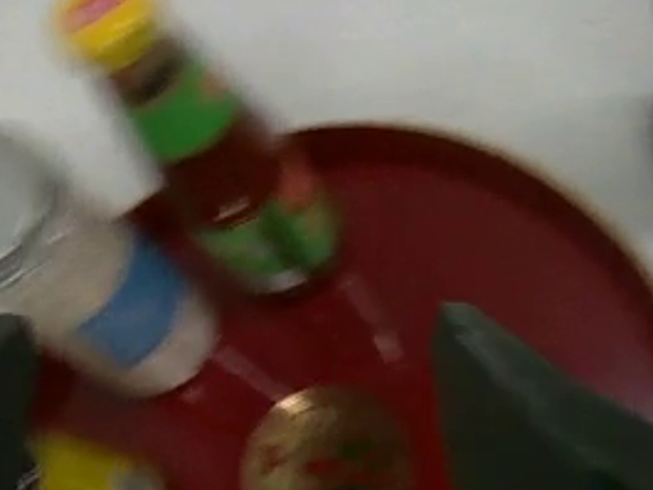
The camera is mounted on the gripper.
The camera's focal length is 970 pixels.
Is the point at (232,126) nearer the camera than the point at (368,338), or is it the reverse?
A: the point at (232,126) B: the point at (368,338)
A: the point at (232,126)
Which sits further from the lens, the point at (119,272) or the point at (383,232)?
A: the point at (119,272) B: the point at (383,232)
B: the point at (383,232)
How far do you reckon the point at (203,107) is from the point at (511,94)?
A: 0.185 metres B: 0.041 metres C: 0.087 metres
A: 0.185 metres
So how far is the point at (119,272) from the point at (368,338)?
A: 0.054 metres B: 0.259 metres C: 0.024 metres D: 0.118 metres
D: 0.118 metres
